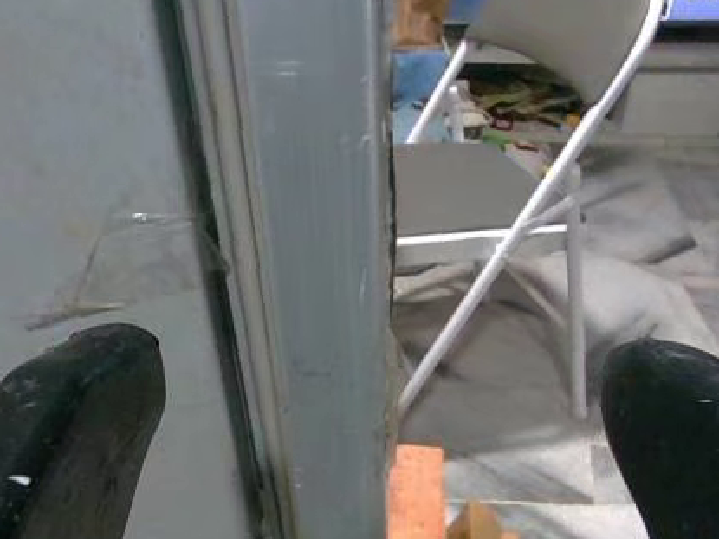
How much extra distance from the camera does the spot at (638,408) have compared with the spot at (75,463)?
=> I'd say 2.5 centimetres.
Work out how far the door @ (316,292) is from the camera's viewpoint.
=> I'd estimate 17.9 centimetres.
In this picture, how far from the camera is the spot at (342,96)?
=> It's about 15.4 centimetres away.
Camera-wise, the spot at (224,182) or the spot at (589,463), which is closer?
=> Pretty sure it's the spot at (224,182).
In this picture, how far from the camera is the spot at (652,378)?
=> 9.1 centimetres.
